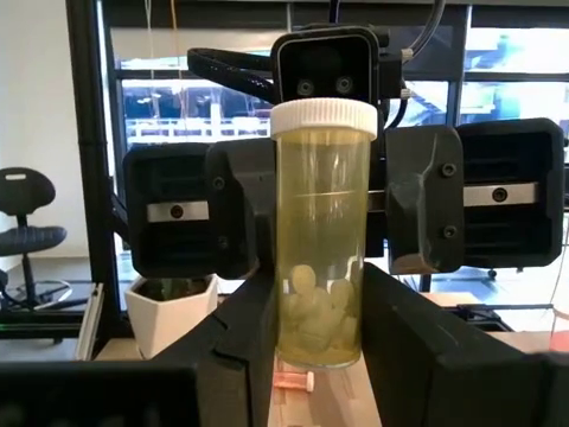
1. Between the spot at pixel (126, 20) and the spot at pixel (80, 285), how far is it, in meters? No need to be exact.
Roughly 2.3 m
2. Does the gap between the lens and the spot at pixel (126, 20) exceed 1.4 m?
Yes
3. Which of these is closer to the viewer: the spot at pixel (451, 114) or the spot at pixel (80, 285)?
The spot at pixel (80, 285)
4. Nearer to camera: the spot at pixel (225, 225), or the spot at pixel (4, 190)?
The spot at pixel (225, 225)
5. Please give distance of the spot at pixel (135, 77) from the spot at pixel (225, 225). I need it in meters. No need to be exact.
Roughly 3.6 m
